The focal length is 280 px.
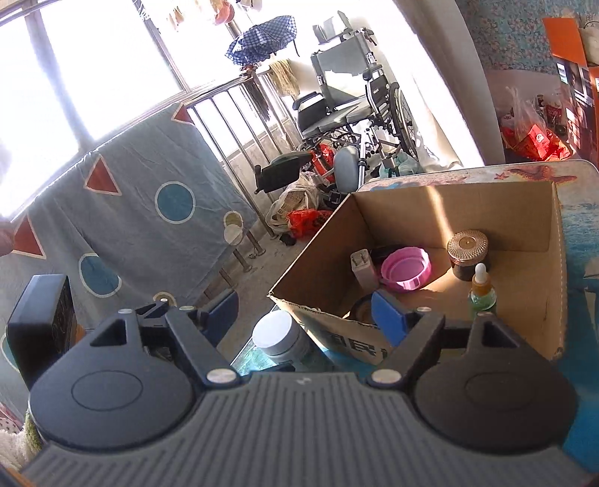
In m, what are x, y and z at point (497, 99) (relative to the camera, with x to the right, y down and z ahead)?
(1.229, -0.821, 1.320)

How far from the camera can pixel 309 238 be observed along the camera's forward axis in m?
1.666

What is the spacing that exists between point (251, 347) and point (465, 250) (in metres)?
0.370

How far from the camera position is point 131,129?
46.25 inches

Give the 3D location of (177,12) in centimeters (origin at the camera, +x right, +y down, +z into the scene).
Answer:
(-72.1, -123.8, 113.0)

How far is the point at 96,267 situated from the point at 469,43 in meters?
1.999

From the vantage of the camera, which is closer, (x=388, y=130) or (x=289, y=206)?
(x=388, y=130)

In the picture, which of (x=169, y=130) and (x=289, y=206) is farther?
(x=289, y=206)

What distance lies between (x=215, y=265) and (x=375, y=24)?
59.18 inches

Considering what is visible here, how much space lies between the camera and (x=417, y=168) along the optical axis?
57.57 inches

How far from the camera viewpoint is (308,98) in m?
1.703

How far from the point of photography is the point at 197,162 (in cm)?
146.1

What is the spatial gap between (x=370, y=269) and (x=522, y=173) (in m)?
0.387

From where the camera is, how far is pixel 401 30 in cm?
88.5

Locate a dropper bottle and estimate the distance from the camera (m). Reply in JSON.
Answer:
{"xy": [482, 290], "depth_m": 0.238}

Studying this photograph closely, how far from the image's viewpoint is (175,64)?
1.559 m

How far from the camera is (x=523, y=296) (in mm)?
267

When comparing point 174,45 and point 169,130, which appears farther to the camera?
point 174,45
